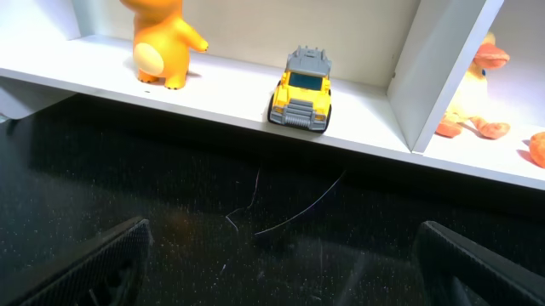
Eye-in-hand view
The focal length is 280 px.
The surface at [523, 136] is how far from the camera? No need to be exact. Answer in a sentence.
From the lens, the surface at [523, 136] is about 355 mm away.
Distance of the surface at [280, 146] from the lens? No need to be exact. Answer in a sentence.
The camera is separated from the surface at [280, 146] by 438 mm.
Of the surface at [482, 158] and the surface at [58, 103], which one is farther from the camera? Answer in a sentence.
Between the surface at [58, 103] and the surface at [482, 158], the greater distance from the camera belongs to the surface at [58, 103].
